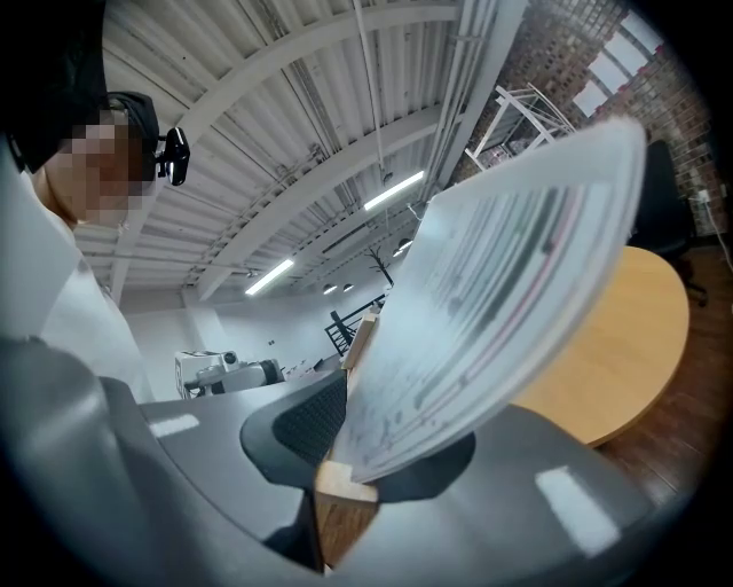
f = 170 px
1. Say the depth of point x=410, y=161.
3.23 metres
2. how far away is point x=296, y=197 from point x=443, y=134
2.64 metres
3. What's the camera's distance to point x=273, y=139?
1.48 metres
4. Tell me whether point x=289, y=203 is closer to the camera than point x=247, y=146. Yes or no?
no
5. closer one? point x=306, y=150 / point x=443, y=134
point x=306, y=150
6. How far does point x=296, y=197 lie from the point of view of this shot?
2.26 metres
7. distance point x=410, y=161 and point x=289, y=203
2.77 metres
